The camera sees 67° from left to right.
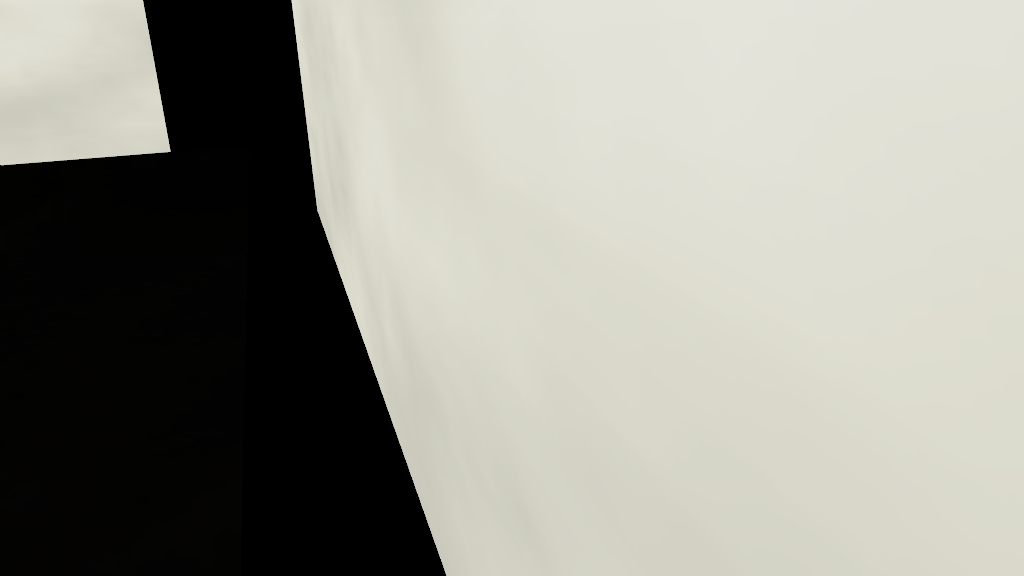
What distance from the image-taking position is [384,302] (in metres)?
1.35

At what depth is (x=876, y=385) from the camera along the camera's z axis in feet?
0.72

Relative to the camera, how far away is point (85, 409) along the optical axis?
1400 millimetres

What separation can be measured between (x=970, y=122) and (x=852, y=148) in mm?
39

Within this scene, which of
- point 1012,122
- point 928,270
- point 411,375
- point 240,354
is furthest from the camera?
point 240,354

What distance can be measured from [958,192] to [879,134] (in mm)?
29

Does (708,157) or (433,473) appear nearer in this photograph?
(708,157)

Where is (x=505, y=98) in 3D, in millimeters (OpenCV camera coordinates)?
(-4, -127, 519)

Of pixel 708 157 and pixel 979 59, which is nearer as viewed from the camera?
pixel 979 59

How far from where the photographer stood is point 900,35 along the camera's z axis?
195mm

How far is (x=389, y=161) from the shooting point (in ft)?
3.50

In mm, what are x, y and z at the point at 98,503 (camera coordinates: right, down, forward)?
(-598, 312, 1120)

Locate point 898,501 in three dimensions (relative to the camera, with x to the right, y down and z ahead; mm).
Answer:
(109, 60, 218)

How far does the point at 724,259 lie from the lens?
287 millimetres

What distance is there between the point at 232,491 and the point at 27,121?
13.323 ft

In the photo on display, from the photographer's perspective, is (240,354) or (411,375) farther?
(240,354)

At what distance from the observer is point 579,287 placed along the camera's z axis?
434mm

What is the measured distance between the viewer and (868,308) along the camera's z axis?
0.22 meters

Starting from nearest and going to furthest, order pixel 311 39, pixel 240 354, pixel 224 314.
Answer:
pixel 240 354, pixel 224 314, pixel 311 39

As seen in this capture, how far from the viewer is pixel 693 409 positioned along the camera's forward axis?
32.5cm

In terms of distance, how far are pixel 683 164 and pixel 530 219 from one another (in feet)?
0.67

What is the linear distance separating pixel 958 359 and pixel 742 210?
0.10 meters

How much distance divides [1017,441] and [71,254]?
2.66 m
